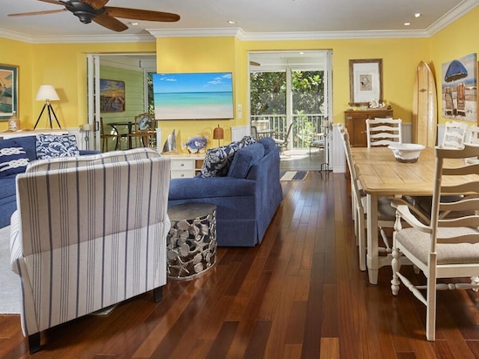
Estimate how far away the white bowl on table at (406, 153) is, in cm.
342.2
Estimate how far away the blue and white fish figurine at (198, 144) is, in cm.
668.8
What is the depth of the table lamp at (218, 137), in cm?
657.4
